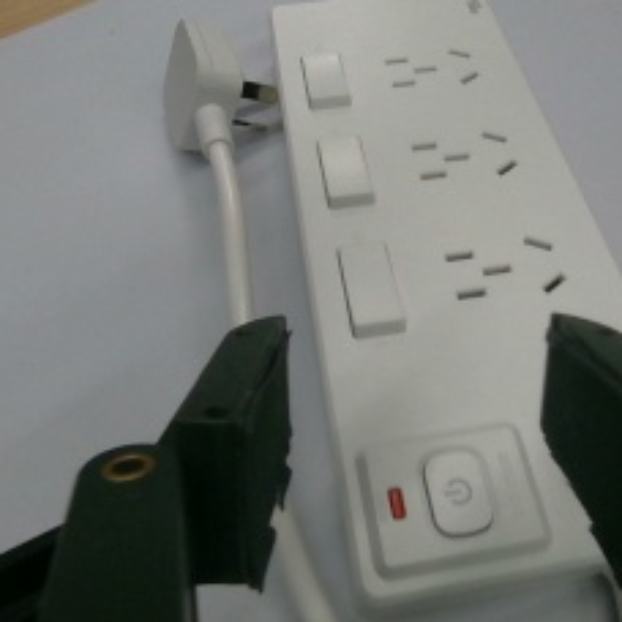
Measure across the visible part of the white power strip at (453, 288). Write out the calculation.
Physical size ≈ 8.4 cm
Edges: (315, 311), (611, 263)
Size in pixels = √((611 - 315)² + (311 - 263)²) = 300 px
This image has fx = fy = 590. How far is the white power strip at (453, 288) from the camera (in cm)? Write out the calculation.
Distance = focal length · physical size / size in pixels = 590 · 8.4 / 300 = 16.5 cm
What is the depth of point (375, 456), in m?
0.135
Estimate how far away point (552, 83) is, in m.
0.242
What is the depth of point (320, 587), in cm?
13.8
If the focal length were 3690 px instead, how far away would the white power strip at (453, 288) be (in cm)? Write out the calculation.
Distance = focal length · physical size / size in pixels = 3690 · 8.4 / 300 = 103.3 cm
